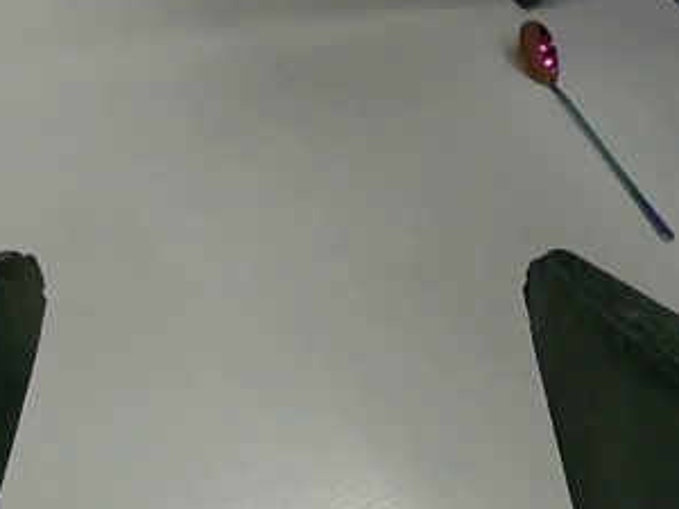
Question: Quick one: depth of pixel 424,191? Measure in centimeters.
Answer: 58.8

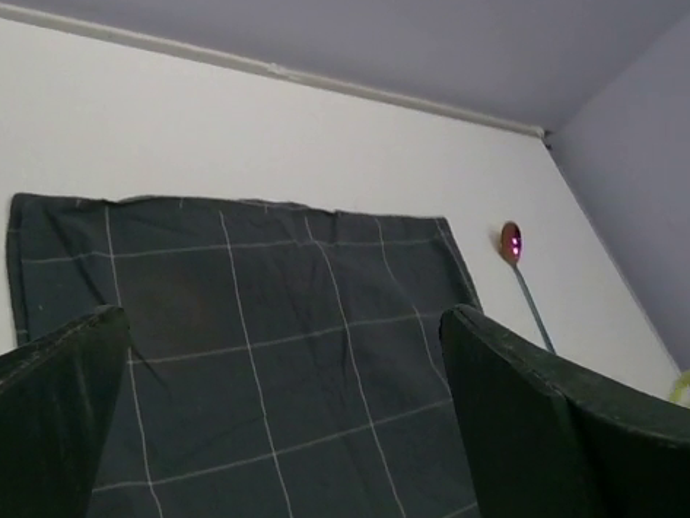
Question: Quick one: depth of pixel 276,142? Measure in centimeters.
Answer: 62.9

